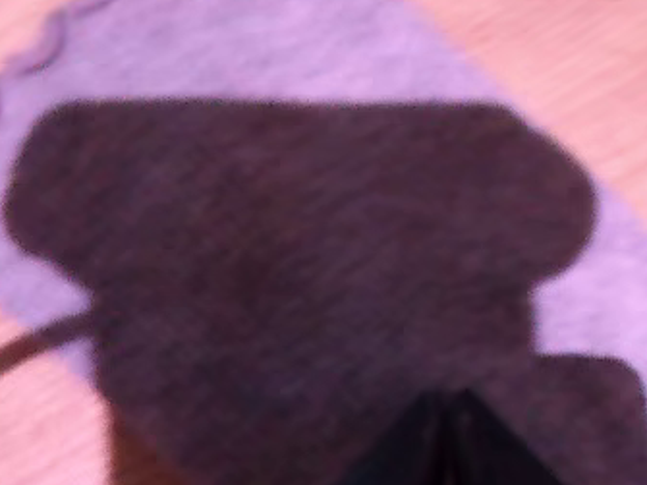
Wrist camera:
The photo places the spot at (474, 89) at a depth of 0.144 m.
The distance between the lens and the spot at (535, 99) is 0.150 m.
The estimated depth of the spot at (252, 402) from the camera is 0.141 m.
In camera coordinates, the spot at (534, 128) has a depth of 0.142 m.
The spot at (439, 453) is at a depth of 0.114 m.
The estimated depth of the spot at (286, 306) from the camera is 0.144 m.
